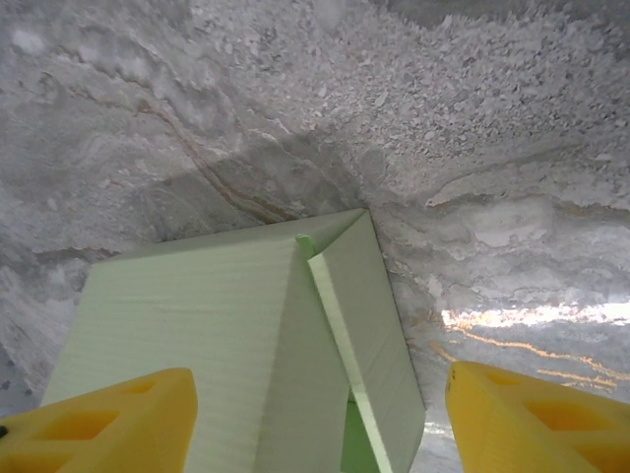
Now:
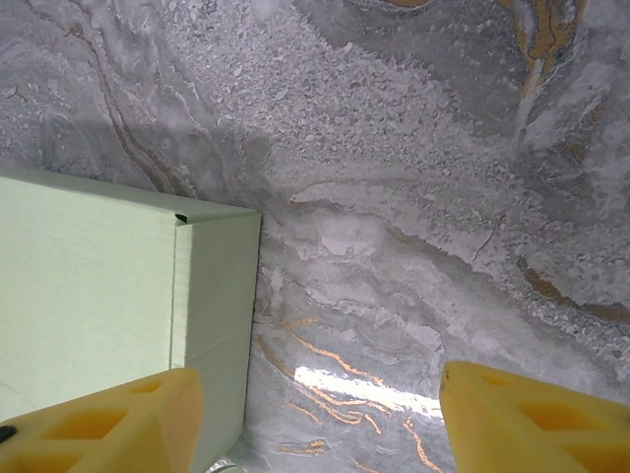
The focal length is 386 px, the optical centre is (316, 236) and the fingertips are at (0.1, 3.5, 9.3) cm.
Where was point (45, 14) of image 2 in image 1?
[110, 102]
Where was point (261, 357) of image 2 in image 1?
[439, 361]
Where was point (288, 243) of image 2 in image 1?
[438, 248]
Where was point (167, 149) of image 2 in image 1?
[273, 191]
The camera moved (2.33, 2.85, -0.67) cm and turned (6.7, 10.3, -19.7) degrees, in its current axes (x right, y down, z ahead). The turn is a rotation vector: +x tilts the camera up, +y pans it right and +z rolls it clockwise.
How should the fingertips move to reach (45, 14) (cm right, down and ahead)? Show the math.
Match in image 1: (110, 102)
Lens distortion: small
With the camera's turn undone = (110, 102) rotated by (-6.7, -10.3, 19.7) degrees = (81, 62)
Shift in y = 62 - 14 = 48 px
Pixels from centre = 62 - 236 = -174 px
Depth = (focal length * move down - pixels from centre * move ahead) / shift = (386 * 2.85 - (-174) * (-0.67)) / 48 = (1100.1 - 116.58) / 48 = 983.52 / 48 = 20.5 cm
Right of the camera ≈ -14.5 cm
Down from the camera ≈ -12.0 cm
From the fingertips = (right, down, depth) - fingertips = (-14.5, -12.0, 20.5) - (0.1, 3.5, 9.3) = (-14.6, -15.5, 11.2) cm
Is that point where the fingertips would close? no
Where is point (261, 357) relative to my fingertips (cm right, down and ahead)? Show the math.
Match in image 1: (439, 361)
Lens distortion: small
With the camera's turn undone = (439, 361) rotated by (-6.7, -10.3, 19.7) degrees = (314, 431)
Shift in y = 431 - 357 = 74 px
Pixels from centre = 431 - 236 = 195 px
Depth = (focal length * move down - pixels from centre * move ahead) / shift = (386 * 2.85 - 195 * (-0.67)) / 74 = (1100.1 - (-130.65)) / 74 = 1230.75 / 74 = 16.6 cm
Right of the camera = (x - centre x) * depth / focal length = (261 - 316) * 16.6 / 386 = -2.4 cm
Down from the camera = (y - centre y) * depth / focal length = (357 - 236) * 16.6 / 386 = 5.2 cm
From the fingertips = (right, down, depth) - fingertips = (-2.4, 5.2, 16.6) - (0.1, 3.5, 9.3) = (-2.5, 1.7, 7.3) cm
Is that point where the fingertips would close? no
